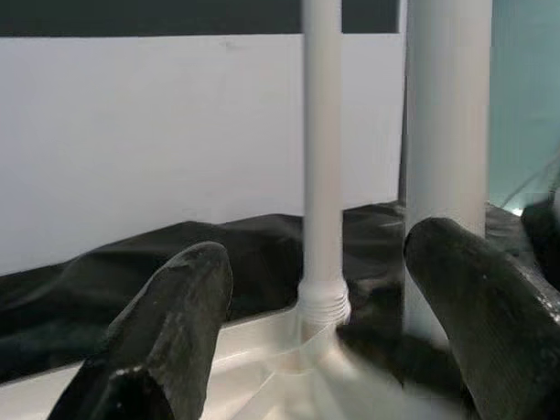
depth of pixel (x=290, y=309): 35.9 cm
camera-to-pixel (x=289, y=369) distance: 33.0 cm
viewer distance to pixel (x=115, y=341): 6.1 cm
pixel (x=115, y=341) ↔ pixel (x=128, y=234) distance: 56.7 cm
